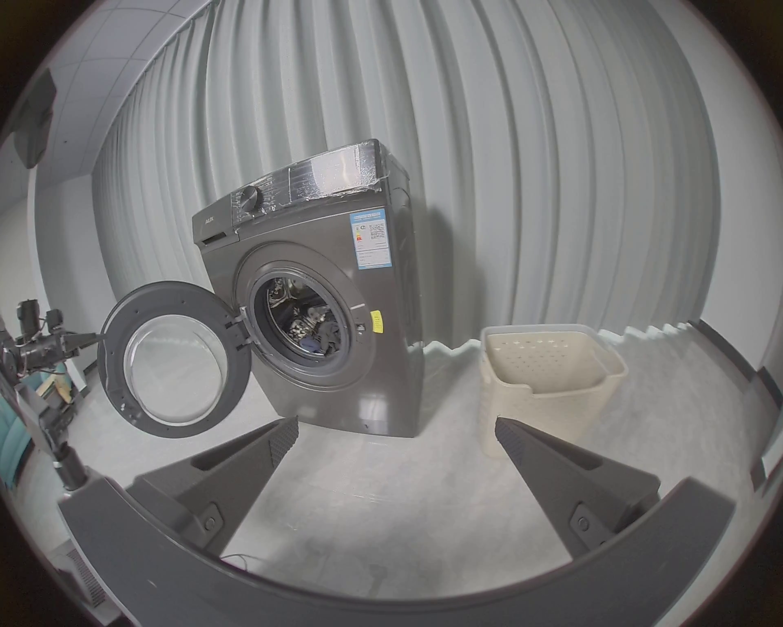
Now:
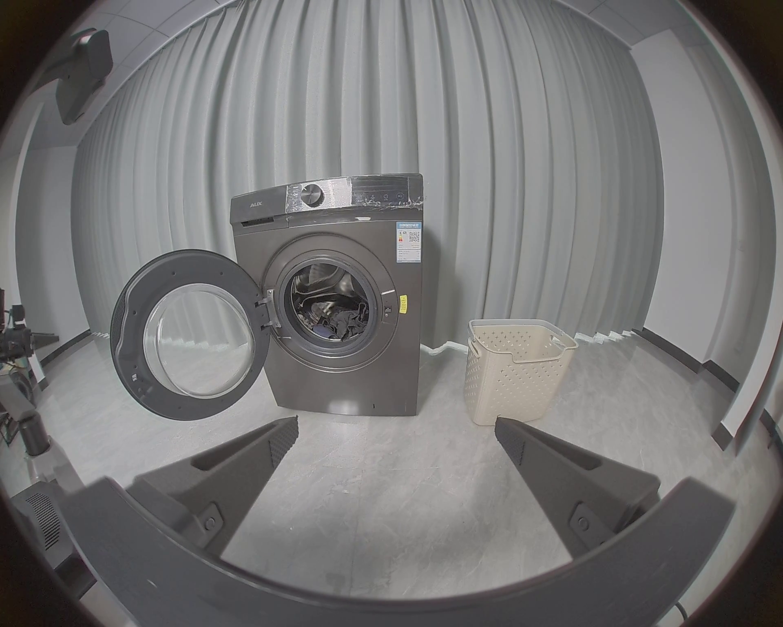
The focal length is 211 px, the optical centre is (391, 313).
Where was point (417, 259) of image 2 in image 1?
[386, 260]
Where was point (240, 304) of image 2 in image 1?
[210, 328]
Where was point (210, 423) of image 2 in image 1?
[220, 429]
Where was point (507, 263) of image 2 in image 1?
[540, 244]
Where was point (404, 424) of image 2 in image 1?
[400, 446]
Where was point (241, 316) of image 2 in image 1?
[214, 338]
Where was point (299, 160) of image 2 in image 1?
[282, 152]
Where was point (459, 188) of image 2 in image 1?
[471, 154]
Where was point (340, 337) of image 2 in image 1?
[324, 352]
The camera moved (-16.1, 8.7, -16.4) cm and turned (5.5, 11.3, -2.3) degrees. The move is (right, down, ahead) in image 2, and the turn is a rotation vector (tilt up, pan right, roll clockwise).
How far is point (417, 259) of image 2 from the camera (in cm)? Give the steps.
In image 1: (386, 260)
Lens distortion: small
Corrected for the turn = (386, 260) rotated by (-5.5, -11.3, 2.3) degrees = (346, 279)
Parallax in x = 346 − 417 = -71 px
Pixels from centre = 346 − 391 = -45 px
Depth = (focal length × move right − pixels from centre × move ahead) ÷ parallax = (211 × (-16.1) − (-45) × (-16.4)) ÷ (-71) = (-3397.1 − 738) ÷ (-71) = -4135.1 ÷ (-71) = 58.2 cm
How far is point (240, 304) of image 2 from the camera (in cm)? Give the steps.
In image 1: (210, 328)
Lens distortion: too large to triangulate
Estimated depth ≈ 53.4 cm
